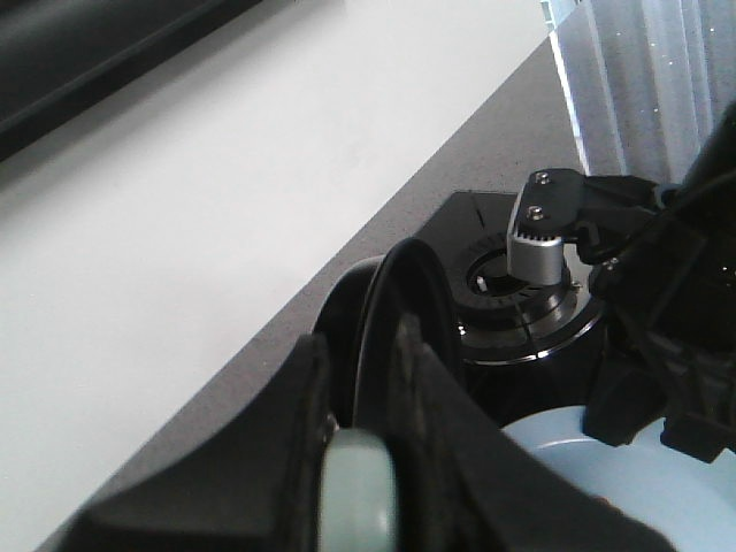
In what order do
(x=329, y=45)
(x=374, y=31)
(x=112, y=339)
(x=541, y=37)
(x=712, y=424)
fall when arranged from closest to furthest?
1. (x=712, y=424)
2. (x=112, y=339)
3. (x=329, y=45)
4. (x=374, y=31)
5. (x=541, y=37)

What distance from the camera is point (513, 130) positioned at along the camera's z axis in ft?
2.666

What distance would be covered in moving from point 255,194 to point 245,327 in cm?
15.3

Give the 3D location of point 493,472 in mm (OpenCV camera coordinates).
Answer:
(16, 28, 71)

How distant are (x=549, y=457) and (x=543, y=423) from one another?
2.2 centimetres

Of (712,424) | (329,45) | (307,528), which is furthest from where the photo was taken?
(329,45)

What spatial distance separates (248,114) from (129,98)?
5.03 inches

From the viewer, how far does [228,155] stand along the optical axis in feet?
1.979

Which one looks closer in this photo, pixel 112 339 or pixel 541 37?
pixel 112 339

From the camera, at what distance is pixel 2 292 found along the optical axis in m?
0.476

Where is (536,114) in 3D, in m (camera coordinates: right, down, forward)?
(0.243, -0.197, 0.822)

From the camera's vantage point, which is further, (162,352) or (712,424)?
(162,352)

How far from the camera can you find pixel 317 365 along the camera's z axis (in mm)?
109

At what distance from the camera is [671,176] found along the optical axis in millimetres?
598

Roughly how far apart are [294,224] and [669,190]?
47.5 centimetres

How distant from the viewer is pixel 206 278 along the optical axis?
1.991 feet

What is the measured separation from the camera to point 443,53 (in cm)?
82.6

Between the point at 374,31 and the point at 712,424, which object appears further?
the point at 374,31

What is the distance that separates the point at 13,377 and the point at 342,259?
374mm

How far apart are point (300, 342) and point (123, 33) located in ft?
1.414

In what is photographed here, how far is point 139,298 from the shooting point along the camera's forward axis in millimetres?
558

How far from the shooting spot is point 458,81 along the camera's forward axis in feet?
2.820

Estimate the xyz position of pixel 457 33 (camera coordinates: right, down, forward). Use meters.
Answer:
(0.131, -0.322, 0.842)
